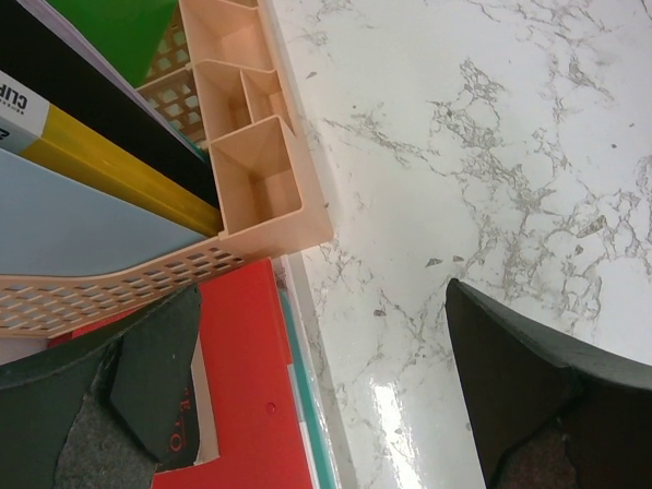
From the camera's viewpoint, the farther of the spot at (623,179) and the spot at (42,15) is the spot at (623,179).
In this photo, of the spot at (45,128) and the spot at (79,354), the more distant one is the spot at (45,128).
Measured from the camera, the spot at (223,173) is 342 mm away.
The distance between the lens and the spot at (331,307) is 376 mm.
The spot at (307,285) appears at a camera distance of 386 mm.
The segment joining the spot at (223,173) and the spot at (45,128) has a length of 156 mm.
